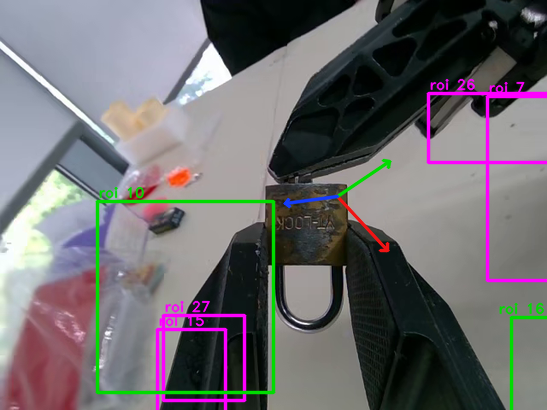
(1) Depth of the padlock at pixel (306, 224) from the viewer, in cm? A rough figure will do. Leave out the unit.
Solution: 10
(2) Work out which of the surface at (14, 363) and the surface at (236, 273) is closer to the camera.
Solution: surface at (236, 273)
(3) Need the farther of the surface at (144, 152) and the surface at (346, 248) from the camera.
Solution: surface at (144, 152)
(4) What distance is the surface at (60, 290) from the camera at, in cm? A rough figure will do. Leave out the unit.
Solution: 33
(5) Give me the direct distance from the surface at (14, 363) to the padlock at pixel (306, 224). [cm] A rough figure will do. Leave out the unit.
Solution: 35
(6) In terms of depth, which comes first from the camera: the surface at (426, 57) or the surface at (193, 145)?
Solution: surface at (426, 57)
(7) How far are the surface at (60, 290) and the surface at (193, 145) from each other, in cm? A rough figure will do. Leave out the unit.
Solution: 32
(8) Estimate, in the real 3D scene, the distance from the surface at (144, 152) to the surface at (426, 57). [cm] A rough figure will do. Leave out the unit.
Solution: 59
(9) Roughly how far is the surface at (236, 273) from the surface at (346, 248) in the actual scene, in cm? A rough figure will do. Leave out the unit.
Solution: 4
